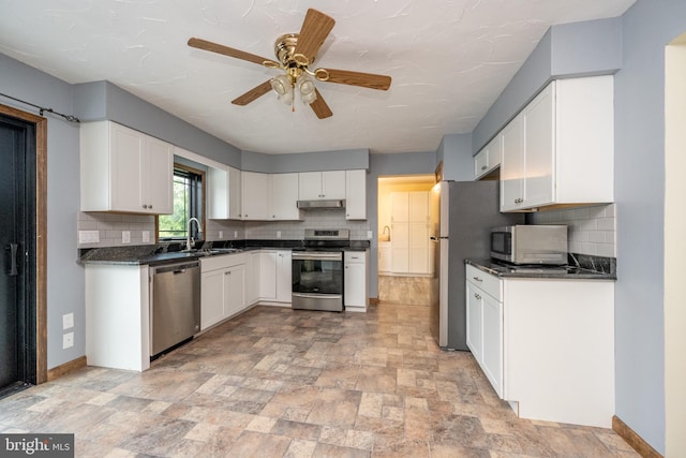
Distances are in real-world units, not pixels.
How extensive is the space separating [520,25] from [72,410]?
12.1ft

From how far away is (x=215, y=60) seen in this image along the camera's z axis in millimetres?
2031

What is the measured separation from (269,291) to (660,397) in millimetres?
4002

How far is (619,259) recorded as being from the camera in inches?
65.1

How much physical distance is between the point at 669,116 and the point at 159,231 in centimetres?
427

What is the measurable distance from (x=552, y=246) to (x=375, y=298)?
113 inches

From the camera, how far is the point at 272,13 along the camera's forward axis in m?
1.57

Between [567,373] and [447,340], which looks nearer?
[567,373]

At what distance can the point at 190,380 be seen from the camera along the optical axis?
7.36 ft

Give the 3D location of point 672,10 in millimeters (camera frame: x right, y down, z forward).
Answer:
(1513, -1004, 1313)

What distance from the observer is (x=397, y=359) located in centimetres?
261

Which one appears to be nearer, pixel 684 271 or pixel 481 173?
pixel 684 271

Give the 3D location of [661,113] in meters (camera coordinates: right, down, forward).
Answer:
(1.53, -0.56, 1.38)

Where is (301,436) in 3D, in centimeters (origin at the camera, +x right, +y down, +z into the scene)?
(-23, 118, 163)

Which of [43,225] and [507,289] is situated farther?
[43,225]

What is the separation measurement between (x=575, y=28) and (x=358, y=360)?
2.81 meters

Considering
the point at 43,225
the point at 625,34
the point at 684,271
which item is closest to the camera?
the point at 684,271

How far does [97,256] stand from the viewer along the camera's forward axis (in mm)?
2516

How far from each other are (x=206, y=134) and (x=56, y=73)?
1475 millimetres

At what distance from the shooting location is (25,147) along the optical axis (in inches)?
84.7

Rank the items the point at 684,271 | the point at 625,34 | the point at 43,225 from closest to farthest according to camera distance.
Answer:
1. the point at 684,271
2. the point at 625,34
3. the point at 43,225

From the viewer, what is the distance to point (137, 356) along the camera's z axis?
239 centimetres

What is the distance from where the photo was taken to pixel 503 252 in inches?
91.1
